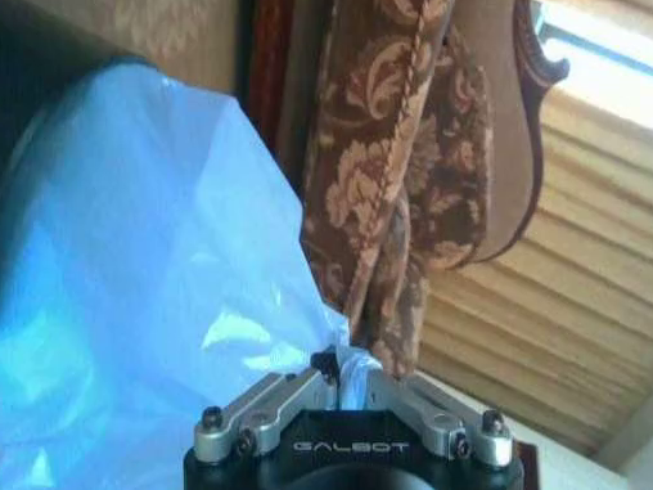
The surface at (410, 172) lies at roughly 1560 mm from the camera.
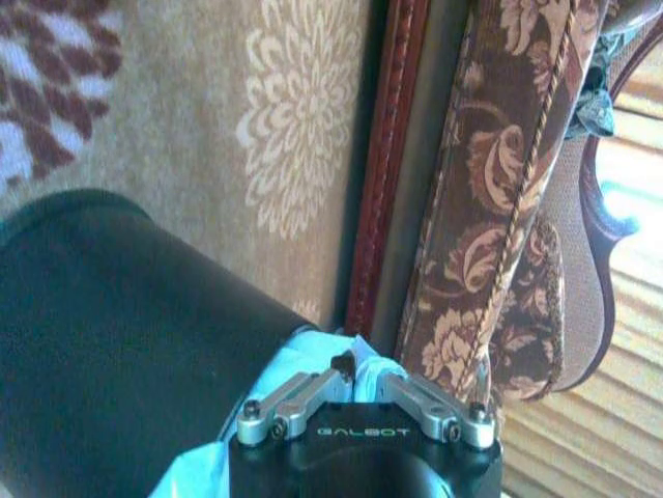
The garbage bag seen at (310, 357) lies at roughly 227 mm from the camera.
